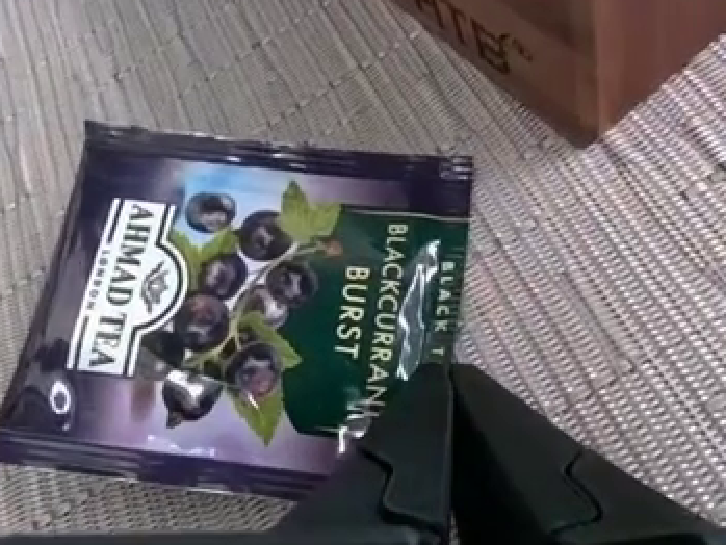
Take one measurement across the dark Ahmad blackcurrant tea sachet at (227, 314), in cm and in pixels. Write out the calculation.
Actual size ≈ 6.6 cm
Opposite edges: (209, 488), (246, 142)
Size in pixels = √((246 - 209)² + (488 - 142)²) = 348 px
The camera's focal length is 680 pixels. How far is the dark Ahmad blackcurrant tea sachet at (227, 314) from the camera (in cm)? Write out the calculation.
Distance from the camera = focal length · actual size / size in pixels = 680 · 6.6 / 348 = 12.9 cm
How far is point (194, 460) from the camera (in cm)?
11.3
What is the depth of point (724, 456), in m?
0.099
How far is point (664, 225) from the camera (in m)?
0.116
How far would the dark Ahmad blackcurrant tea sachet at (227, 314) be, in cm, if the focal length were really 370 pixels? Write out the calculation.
Distance from the camera = focal length · actual size / size in pixels = 370 · 6.6 / 348 = 7.0 cm
